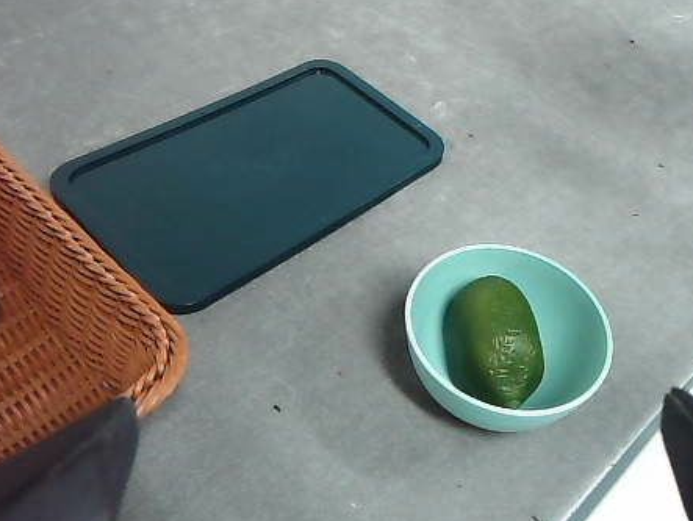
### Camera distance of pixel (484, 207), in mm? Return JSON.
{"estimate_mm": 545}

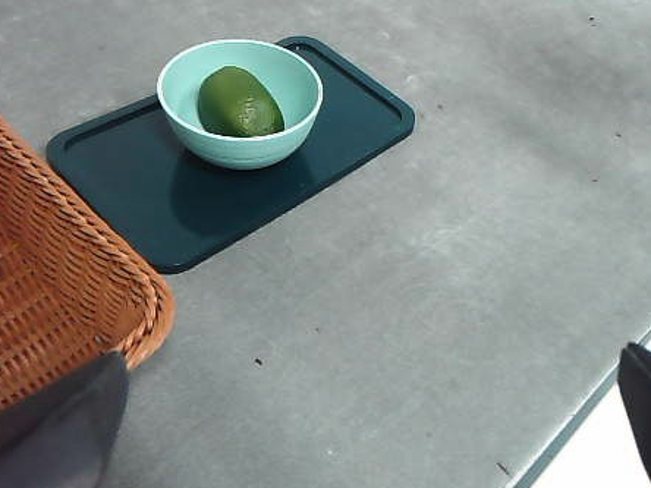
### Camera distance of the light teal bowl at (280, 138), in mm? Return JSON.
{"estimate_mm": 489}

